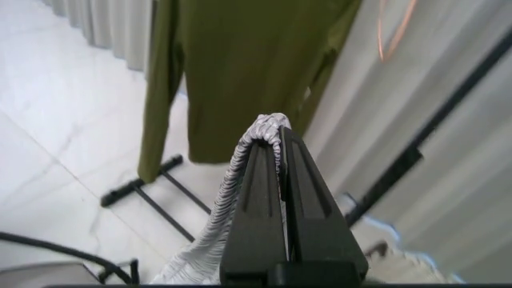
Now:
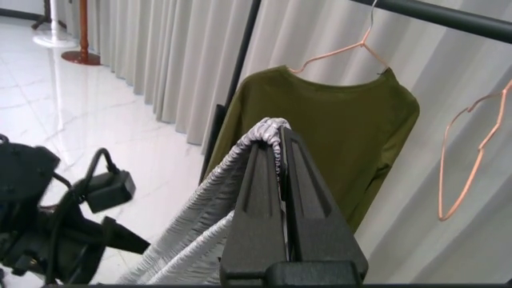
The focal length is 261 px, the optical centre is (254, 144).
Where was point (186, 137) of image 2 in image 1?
[125, 62]
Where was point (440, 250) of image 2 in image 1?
[376, 141]
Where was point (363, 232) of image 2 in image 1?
[313, 136]
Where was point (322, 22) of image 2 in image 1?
out of view
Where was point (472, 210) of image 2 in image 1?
[403, 102]
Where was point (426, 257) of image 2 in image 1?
[365, 148]
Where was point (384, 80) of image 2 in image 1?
out of view
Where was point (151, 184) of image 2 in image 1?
[96, 113]
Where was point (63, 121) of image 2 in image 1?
out of view
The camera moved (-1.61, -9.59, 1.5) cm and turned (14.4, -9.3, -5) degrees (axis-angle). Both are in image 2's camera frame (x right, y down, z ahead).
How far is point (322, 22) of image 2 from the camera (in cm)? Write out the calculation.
In image 1: out of view, so can't triangulate
Estimated depth: about 119.9 cm
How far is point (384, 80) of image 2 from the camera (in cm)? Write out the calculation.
In image 1: out of view, so can't triangulate
Estimated depth: about 54.9 cm
